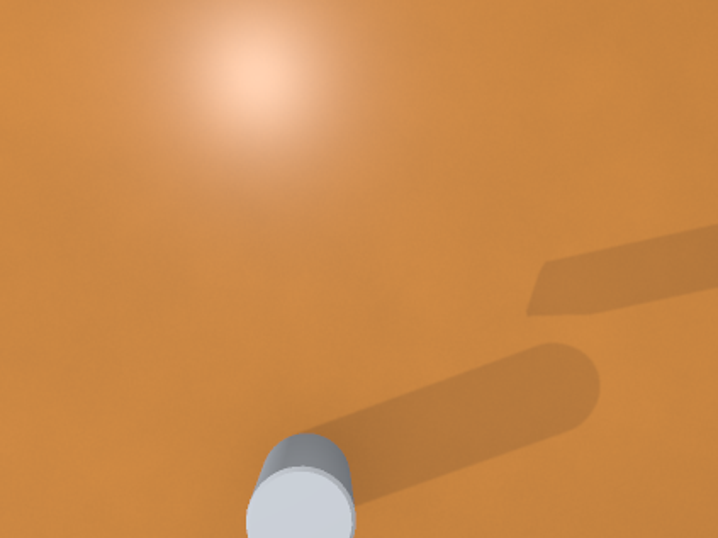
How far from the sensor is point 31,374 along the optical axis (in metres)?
0.191

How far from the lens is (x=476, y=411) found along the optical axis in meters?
0.195

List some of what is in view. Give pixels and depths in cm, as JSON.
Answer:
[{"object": "cylinder", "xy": [302, 506], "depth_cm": 15.4}]

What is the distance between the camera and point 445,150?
197 mm

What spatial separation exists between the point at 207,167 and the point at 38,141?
1.66 inches

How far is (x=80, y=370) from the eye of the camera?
0.627 ft

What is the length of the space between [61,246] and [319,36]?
82mm

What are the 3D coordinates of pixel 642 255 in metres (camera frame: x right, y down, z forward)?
(0.071, -0.003, 0.198)

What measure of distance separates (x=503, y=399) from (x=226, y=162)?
9.1cm

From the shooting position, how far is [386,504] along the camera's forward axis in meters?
0.193

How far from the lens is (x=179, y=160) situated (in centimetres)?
19.4

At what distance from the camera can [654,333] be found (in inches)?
7.76

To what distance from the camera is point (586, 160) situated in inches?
7.79

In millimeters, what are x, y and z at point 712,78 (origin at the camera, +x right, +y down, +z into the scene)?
(89, -48, 200)

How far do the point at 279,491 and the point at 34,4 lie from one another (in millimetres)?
133
